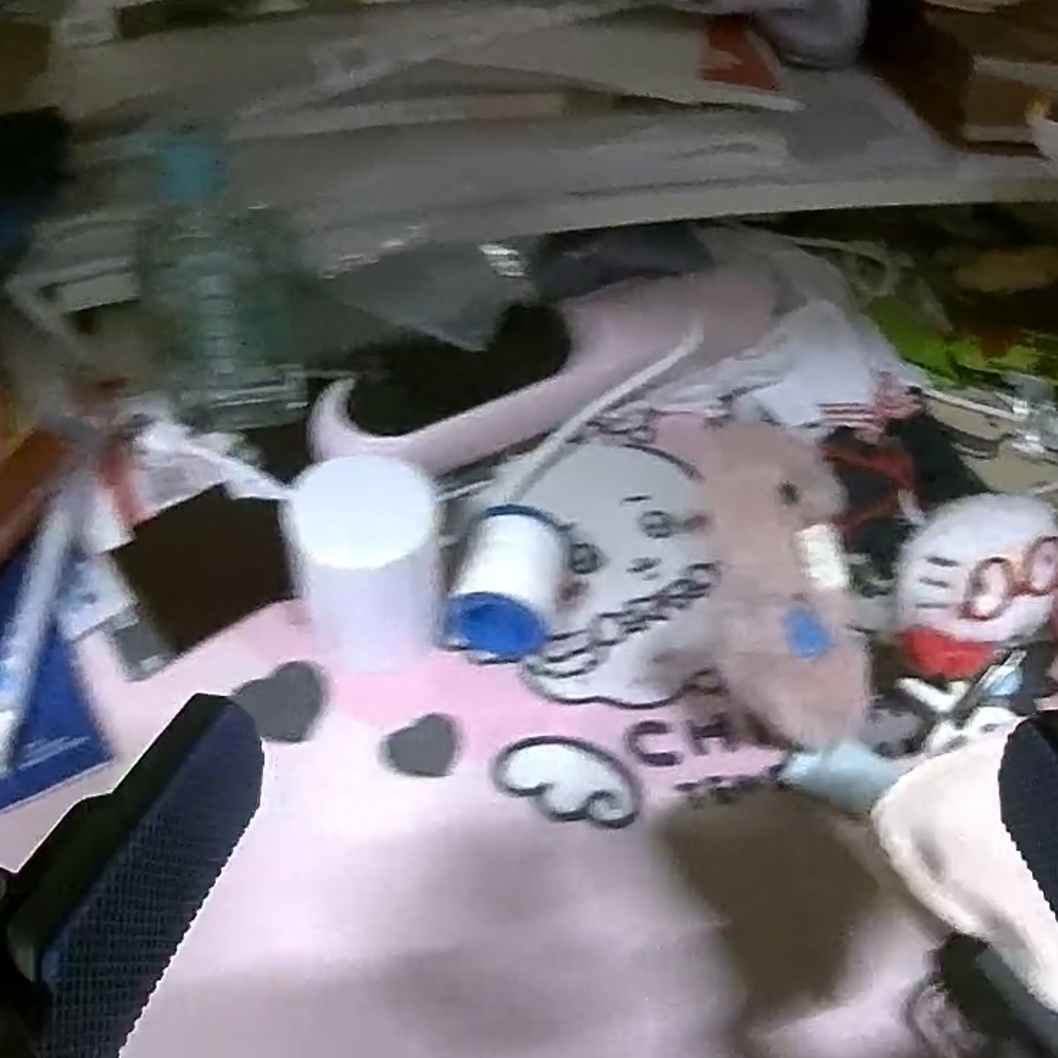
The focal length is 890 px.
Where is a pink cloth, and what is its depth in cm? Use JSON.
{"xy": [480, 1031], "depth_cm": 17.7}
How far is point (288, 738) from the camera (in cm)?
22.4
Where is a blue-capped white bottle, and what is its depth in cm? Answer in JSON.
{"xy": [502, 585], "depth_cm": 23.9}
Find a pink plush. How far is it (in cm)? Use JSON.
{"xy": [789, 585], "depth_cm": 25.0}
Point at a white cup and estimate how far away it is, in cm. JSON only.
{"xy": [361, 559], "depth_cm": 21.0}
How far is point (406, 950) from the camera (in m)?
0.19
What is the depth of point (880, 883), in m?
0.22
